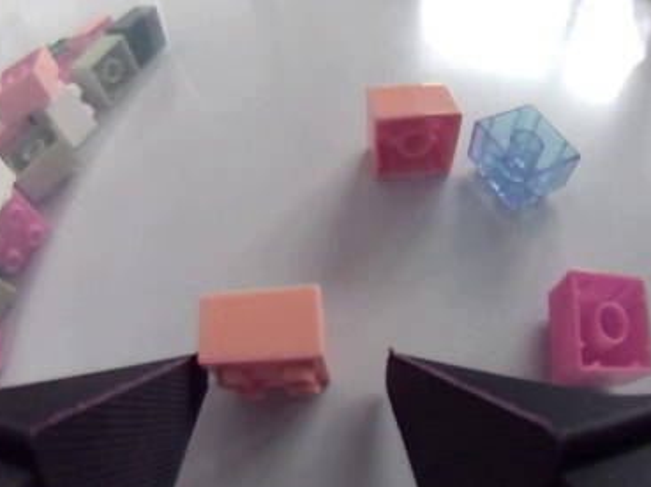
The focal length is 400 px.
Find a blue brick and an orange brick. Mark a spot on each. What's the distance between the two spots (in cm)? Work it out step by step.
Blue brick: pixel (523, 152), depth: about 12.4 cm
Orange brick: pixel (261, 337), depth: about 9.2 cm
Gap across the image: about 10.6 cm
Depth gap = 12.4 - 9.2 = 3.2 cm
Distance = sqrt(gap across the image^2 + depth gap^2) = sqrt(10.6^2 + 3.2^2) = 11.1 cm
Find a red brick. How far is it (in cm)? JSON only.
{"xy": [413, 134], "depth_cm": 13.3}
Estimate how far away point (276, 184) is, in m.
0.16
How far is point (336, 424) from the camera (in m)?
0.11
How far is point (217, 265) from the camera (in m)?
0.14
